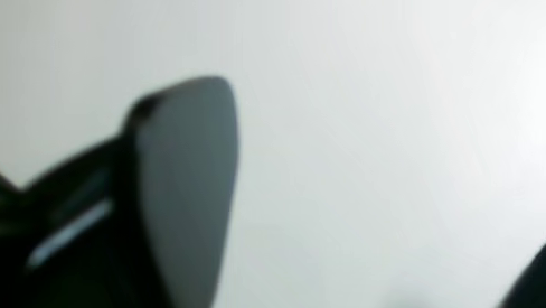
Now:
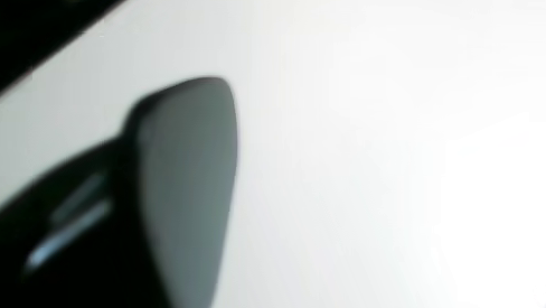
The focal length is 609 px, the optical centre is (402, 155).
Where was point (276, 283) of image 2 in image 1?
[428, 5]
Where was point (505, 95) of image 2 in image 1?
out of view
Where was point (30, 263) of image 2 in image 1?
on the gripper
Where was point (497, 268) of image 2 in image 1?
out of view
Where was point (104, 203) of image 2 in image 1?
on the gripper
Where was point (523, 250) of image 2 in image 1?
out of view
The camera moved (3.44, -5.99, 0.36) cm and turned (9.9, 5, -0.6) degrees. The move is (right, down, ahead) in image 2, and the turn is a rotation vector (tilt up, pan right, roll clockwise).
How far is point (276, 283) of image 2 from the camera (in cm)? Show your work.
Same point in image 1: (428, 5)
Lens distortion: small
Corrected for the turn = (428, 5) rotated by (-9.9, -5, 0.6) degrees = (376, 113)
Disparity in y = 113 − 283 = -170 px
Pixels from centre = 113 − 155 = -42 px
Depth = (focal length × move down − pixels from centre × move ahead) / disparity = (609 × (-5.99) − (-42) × 0.36) / (-170) = (-3647.91 − (-15.12)) / (-170) = -3632.79 / (-170) = 21.4 cm
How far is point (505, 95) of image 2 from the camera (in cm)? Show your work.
Same point in image 1: out of view, so can't triangulate
Depth ≈ 26.3 cm
